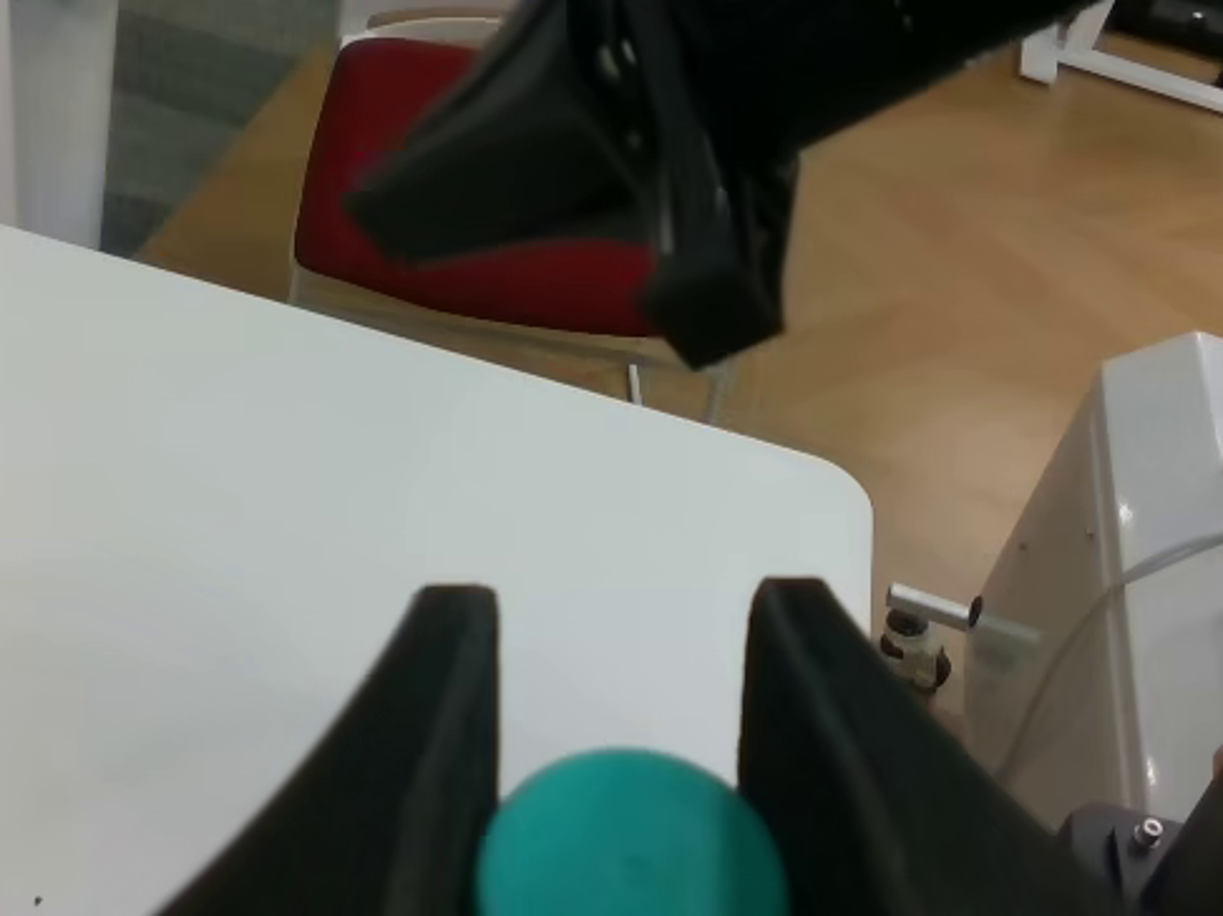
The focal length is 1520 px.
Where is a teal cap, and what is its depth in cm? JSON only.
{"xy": [630, 849], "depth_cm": 10.3}
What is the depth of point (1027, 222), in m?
2.452
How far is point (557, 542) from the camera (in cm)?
57.4
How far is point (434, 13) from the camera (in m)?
1.390
